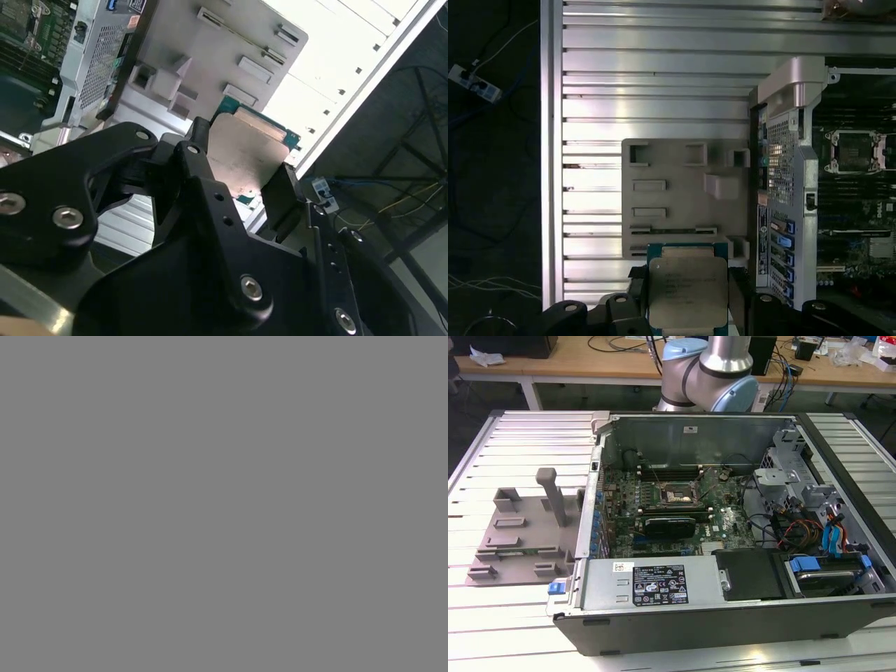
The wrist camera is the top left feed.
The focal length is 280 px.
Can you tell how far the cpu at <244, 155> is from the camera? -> 14.4 cm
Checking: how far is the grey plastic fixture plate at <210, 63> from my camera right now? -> 43.2 cm
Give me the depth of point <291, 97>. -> 46.2 cm
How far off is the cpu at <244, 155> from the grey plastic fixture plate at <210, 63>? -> 32.8 cm
